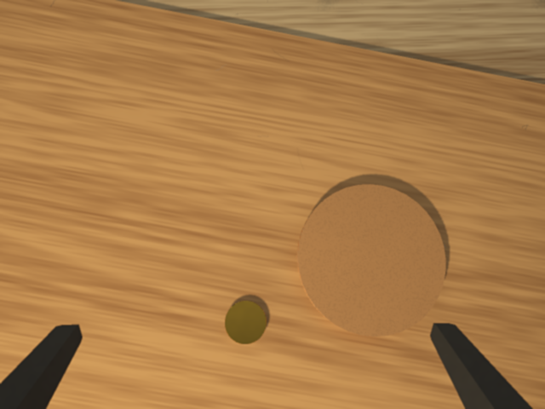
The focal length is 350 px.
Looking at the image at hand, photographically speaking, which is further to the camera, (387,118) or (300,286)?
(387,118)

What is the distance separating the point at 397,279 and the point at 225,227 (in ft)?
0.340

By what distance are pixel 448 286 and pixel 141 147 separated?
19.9 centimetres

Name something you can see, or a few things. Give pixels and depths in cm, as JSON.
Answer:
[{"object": "coaster", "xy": [371, 260], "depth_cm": 20.3}, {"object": "coin", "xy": [245, 322], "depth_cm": 19.5}]

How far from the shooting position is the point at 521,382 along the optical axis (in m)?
0.200

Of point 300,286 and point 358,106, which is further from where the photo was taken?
point 358,106

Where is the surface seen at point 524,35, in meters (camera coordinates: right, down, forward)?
(0.173, -0.116, 0.243)

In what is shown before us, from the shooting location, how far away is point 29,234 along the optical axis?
198 mm

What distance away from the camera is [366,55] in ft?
0.755

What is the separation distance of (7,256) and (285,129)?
6.85 inches

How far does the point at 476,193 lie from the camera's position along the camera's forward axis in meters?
0.218

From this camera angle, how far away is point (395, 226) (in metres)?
0.208

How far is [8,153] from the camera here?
0.206 m

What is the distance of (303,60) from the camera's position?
8.94 inches

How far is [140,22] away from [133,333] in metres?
0.189

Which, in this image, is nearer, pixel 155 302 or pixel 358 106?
pixel 155 302

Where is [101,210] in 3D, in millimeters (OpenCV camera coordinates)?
(-98, 4, 203)

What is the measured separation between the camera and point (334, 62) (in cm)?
22.8
